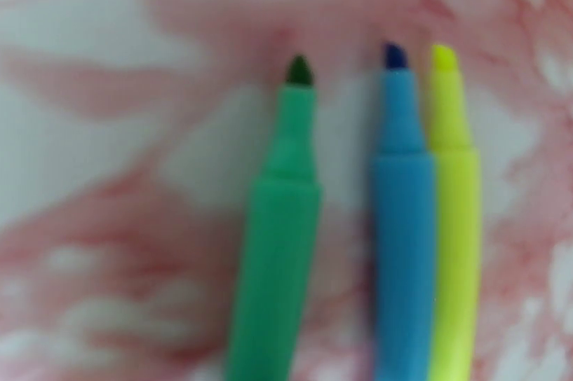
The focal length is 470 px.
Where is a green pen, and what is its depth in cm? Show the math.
Position in the image: (283, 210)
Opposite edges: (238, 283), (305, 292)
Apparent span = √((305 - 238)² + (292 - 283)²) = 68 px
Real span ≈ 1.5 cm
Depth = focal length · real span / apparent span = 470 · 1.5 / 68 = 10.4 cm
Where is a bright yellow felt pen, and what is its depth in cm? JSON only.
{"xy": [458, 170], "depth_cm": 10.2}
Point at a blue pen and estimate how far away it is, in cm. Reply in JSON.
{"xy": [405, 202], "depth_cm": 9.9}
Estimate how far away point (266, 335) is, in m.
0.10
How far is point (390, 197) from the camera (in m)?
0.10
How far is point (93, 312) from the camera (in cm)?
10.2
